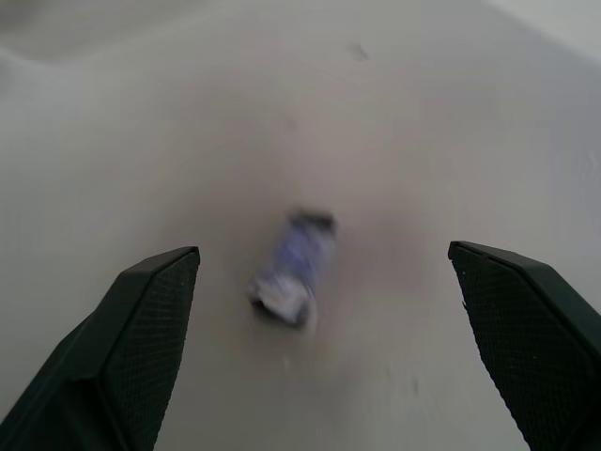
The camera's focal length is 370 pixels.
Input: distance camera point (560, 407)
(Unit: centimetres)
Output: 6.2 centimeters
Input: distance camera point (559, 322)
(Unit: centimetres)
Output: 6.2 centimeters
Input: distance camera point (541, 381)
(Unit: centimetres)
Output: 6.6 centimeters
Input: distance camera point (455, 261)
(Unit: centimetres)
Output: 9.9 centimeters
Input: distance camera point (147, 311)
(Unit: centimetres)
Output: 7.0 centimeters
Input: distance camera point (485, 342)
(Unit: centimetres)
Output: 8.6 centimeters
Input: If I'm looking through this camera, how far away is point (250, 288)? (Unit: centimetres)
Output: 11.6 centimeters
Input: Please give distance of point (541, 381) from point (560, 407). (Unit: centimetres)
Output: 0.5 centimeters
